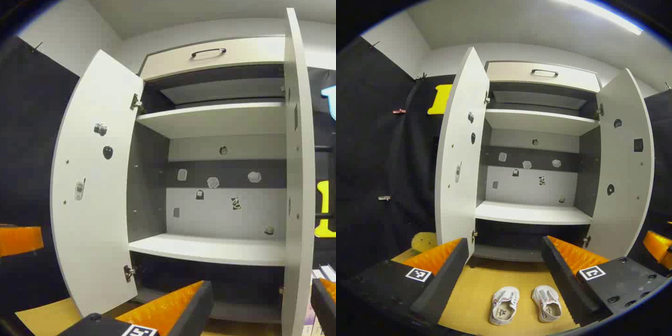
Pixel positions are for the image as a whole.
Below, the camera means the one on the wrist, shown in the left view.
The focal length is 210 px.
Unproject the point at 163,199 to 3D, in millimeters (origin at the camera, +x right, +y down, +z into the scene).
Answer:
(-19, 142, 854)

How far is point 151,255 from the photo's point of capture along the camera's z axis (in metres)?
0.698

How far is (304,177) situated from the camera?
186 millimetres

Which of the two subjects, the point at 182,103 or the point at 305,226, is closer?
the point at 305,226

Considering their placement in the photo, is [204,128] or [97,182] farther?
[204,128]

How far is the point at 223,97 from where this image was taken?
0.773 meters

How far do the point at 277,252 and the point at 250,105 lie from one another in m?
0.455

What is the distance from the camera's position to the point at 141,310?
3.83 inches

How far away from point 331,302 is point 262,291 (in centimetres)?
60.4

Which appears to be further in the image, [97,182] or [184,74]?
[184,74]

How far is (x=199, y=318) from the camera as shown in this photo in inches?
3.95

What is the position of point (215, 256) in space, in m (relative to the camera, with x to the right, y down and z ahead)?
(0.102, 0.246, 0.465)

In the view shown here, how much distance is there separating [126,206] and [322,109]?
3.271ft

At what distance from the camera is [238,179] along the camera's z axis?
2.416 feet

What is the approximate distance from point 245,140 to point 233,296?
0.634 meters

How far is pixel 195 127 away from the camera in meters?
0.731

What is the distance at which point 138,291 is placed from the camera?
59.2cm
